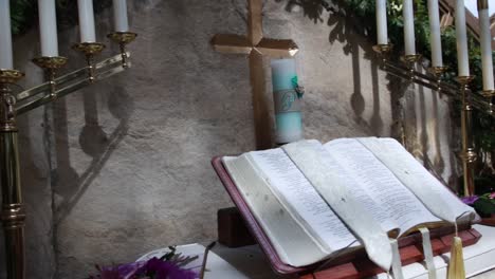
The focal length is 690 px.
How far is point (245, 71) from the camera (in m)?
1.914
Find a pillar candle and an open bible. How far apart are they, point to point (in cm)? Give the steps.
Pillar candle: pixel (286, 101), depth: about 168.6 cm
Open bible: pixel (341, 197), depth: about 137.2 cm
Offset across the image: about 22.7 cm
Depth offset = 168.6 - 137.2 = 31.4 cm
Distance = sqrt(offset across the image^2 + depth offset^2) = sqrt(22.7^2 + 31.4^2) = 38.7 cm
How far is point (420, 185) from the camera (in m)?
1.507
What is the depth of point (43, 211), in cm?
159.9
